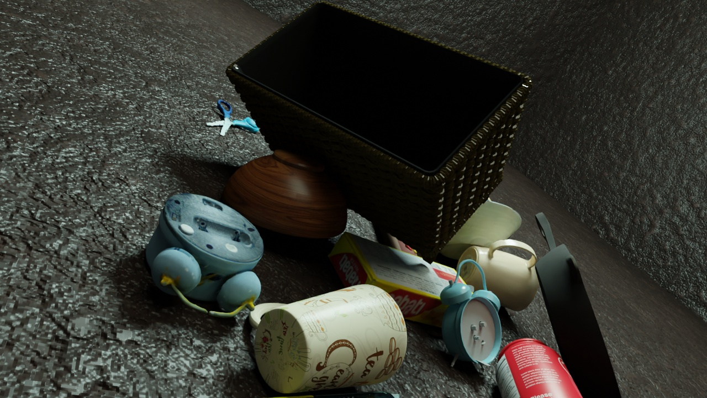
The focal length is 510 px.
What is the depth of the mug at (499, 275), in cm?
77.6
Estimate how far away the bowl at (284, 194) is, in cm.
58.2
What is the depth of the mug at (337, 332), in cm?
40.4
